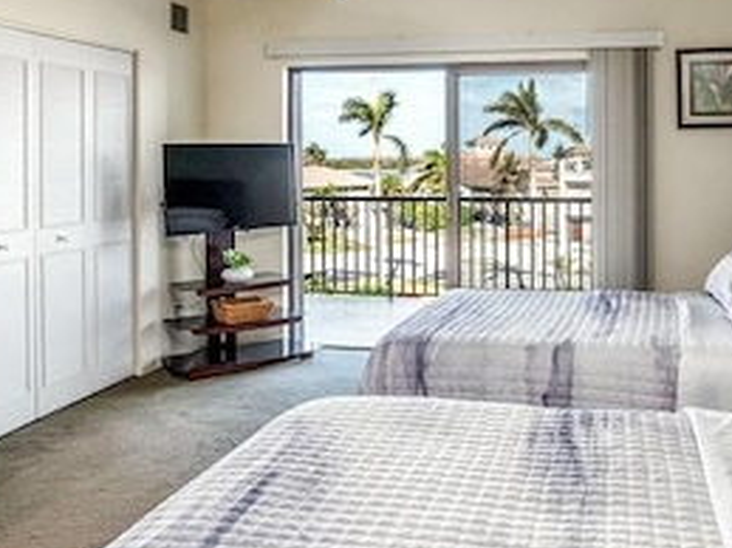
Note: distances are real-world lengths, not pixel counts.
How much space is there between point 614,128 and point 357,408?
10.6 ft

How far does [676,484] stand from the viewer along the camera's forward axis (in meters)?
1.79

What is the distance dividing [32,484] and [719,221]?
3.97 metres

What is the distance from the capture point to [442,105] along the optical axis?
543 cm

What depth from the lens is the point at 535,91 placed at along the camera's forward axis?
5324 mm

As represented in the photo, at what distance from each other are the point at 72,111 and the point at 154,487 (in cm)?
210

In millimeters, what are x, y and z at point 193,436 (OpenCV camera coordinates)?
(-809, 749, 4066)

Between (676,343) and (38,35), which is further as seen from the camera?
(38,35)

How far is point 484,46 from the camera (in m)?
5.04

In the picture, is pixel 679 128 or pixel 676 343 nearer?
pixel 676 343

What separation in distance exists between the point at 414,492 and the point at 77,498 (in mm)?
2071

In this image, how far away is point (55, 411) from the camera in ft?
14.7

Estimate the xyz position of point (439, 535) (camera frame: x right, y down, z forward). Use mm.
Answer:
(143, 478, 1584)

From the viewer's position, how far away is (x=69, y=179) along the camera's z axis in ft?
14.6

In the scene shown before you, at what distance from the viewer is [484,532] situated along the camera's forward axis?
159cm

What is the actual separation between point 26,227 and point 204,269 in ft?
4.26

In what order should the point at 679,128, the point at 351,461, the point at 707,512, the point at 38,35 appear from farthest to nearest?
the point at 679,128 > the point at 38,35 > the point at 351,461 > the point at 707,512

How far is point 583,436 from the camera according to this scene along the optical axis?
2084 mm

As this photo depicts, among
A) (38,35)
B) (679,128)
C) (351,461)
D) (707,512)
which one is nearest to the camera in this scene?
(707,512)

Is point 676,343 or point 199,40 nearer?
point 676,343

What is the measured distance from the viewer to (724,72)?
15.4 ft

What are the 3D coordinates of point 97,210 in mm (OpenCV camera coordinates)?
(-1515, -387, 4718)

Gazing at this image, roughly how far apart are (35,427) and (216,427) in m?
0.90
